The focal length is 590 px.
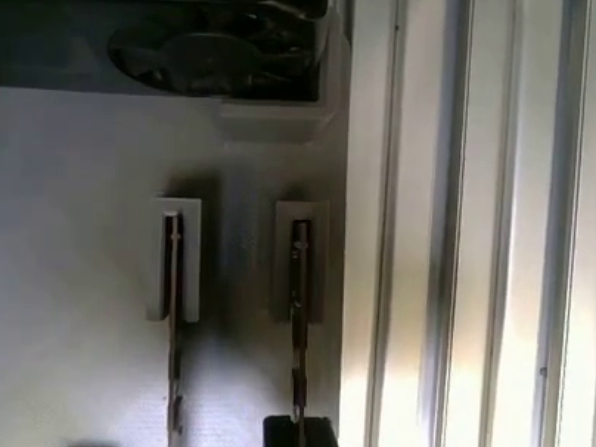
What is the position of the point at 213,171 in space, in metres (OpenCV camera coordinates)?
(-0.027, -0.016, 0.185)

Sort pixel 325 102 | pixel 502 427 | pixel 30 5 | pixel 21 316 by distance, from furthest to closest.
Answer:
pixel 502 427 → pixel 21 316 → pixel 325 102 → pixel 30 5

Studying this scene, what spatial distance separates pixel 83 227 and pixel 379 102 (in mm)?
104

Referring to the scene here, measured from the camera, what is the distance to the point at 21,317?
17.8 centimetres

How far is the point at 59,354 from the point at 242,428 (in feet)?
0.209

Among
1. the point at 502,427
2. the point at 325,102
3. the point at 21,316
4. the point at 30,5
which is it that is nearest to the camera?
the point at 30,5

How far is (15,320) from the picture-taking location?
0.178 metres

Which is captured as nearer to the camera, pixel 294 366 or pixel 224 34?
pixel 224 34

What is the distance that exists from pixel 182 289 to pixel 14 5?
3.27 inches

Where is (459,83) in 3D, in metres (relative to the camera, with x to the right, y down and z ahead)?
(0.053, -0.046, 0.198)

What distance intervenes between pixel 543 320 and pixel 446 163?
0.063m

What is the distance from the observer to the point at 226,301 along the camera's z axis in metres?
0.185

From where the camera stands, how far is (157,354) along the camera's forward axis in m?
0.183

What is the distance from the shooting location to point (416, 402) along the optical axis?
196mm

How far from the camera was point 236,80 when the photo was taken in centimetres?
15.4

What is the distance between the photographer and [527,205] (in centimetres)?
20.0

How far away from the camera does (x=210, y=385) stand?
18.5 centimetres

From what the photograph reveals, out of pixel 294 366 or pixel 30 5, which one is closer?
pixel 30 5

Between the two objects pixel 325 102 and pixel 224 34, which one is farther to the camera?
pixel 325 102

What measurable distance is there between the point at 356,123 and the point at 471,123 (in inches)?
1.51

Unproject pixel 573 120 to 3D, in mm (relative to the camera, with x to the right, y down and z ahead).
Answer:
(91, -34, 202)

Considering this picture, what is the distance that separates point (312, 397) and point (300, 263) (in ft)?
0.147

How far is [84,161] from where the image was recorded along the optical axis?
181 mm
